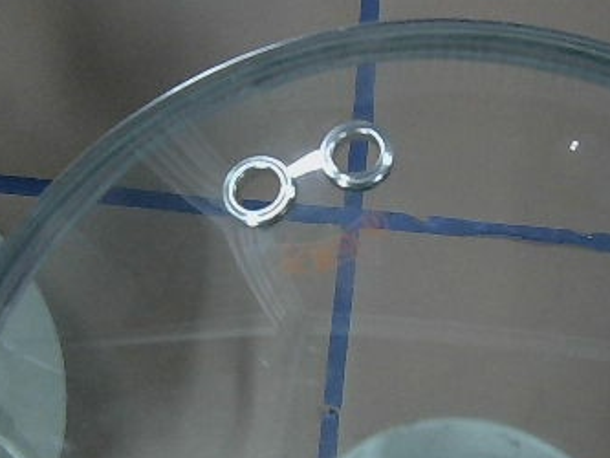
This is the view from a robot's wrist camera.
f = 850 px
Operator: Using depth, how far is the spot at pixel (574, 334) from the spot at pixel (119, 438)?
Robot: Approximately 9.8 in.
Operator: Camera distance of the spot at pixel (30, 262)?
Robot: Approximately 8.1 in.
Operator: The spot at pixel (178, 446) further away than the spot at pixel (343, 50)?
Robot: Yes.
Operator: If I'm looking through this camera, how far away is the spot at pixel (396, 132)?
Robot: Approximately 18.2 in.
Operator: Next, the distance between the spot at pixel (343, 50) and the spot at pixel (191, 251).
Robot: Approximately 11.1 in.
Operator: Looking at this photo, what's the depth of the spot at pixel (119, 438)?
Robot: Approximately 17.5 in.
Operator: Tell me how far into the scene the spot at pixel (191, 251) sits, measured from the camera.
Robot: Approximately 18.5 in.
